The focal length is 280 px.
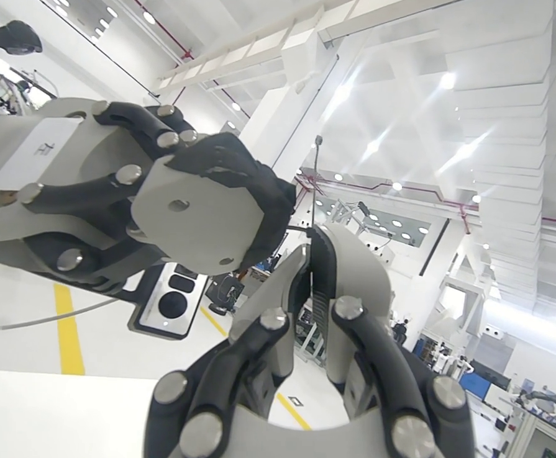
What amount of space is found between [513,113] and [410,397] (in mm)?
4563

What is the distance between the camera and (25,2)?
18.707 ft

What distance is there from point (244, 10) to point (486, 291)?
7766 mm

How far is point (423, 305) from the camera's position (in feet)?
19.448

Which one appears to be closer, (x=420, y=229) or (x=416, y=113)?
(x=416, y=113)

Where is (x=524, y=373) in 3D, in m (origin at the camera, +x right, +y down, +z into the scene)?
(4.886, 2.881, 4.820)

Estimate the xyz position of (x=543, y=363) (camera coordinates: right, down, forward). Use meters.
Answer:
(5.164, 2.618, 4.693)

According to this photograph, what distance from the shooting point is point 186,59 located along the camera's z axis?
7381 mm

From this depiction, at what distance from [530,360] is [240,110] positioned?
8604 mm

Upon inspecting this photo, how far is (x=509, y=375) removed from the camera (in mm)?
4995

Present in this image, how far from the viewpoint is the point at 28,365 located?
1419 millimetres

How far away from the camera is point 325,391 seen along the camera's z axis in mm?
2887

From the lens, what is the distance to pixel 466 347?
5.862 m

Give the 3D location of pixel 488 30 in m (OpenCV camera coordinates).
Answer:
(2.229, -2.094, 2.772)

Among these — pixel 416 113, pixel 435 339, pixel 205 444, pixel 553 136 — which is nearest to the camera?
pixel 205 444

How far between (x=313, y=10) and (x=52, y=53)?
16.960 ft

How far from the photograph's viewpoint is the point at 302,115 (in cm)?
493.6

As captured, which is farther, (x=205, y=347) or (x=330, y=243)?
(x=205, y=347)

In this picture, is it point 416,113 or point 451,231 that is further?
point 451,231

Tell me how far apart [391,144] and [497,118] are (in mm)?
2059

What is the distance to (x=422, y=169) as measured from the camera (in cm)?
537.1

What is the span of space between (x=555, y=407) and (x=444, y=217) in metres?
4.205

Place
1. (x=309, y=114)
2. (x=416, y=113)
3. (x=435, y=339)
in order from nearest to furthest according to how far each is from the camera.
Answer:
(x=416, y=113), (x=309, y=114), (x=435, y=339)
